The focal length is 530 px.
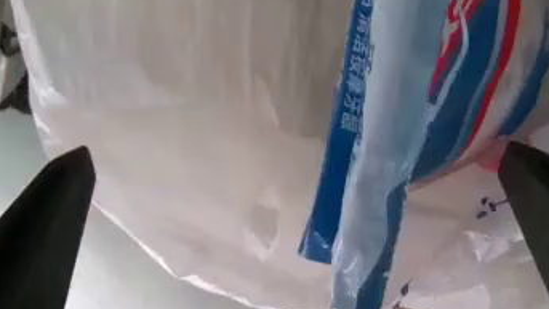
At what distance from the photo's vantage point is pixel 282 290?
210 millimetres

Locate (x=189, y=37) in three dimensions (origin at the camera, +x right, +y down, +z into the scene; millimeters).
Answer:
(-47, -65, 299)

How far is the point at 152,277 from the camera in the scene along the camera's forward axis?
5.179ft

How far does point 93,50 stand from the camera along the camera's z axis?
0.851 feet

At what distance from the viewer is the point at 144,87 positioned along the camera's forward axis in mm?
286

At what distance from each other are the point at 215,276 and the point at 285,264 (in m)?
0.031

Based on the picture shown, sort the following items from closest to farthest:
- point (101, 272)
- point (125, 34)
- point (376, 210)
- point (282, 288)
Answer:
point (376, 210) → point (282, 288) → point (125, 34) → point (101, 272)

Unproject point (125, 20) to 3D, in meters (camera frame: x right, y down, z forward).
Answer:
(-0.076, -0.068, 0.270)

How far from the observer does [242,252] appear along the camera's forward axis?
0.232 meters

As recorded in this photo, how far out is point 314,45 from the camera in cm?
30.8

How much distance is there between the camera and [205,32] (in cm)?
30.3

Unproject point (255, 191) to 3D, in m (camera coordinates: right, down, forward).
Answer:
(-0.009, 0.018, 0.259)

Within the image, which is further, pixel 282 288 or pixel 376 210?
pixel 282 288

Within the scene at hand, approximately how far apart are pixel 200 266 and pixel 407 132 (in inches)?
5.47

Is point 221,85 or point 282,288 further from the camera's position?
point 221,85

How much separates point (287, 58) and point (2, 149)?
1987mm

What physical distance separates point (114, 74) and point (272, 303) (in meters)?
0.145

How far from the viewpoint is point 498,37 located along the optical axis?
7.13 inches

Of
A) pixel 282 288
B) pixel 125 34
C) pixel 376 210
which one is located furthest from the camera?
pixel 125 34

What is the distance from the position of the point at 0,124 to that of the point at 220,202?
2.038 m

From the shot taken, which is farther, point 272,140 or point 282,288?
point 272,140

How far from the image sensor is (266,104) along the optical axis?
12.09 inches

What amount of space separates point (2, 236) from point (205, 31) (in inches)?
8.93
